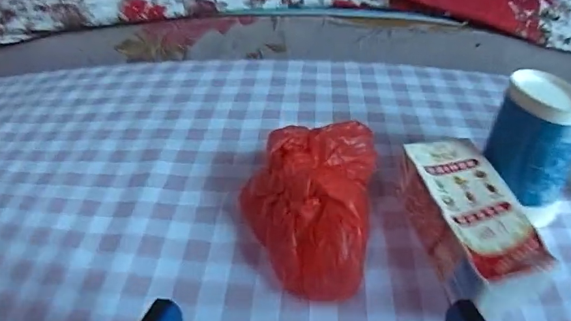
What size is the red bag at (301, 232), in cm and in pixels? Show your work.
Physical size ≈ 9.2 cm
Opposite edges: (295, 296), (313, 128)
Apparent size = √((313 − 295)² + (296 − 128)²) = 169 px
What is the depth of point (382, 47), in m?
0.450
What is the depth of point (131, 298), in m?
0.195
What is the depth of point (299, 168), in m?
0.204
